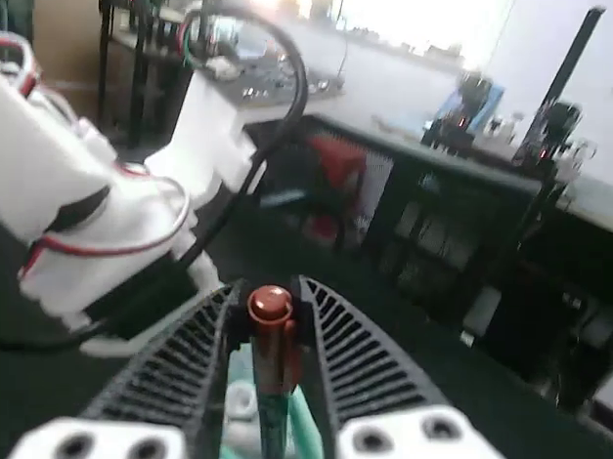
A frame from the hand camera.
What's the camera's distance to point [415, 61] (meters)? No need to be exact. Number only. 2.1
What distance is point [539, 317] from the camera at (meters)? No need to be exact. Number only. 1.7
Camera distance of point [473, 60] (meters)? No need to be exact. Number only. 1.9
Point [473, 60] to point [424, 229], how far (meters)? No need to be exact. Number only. 1.5
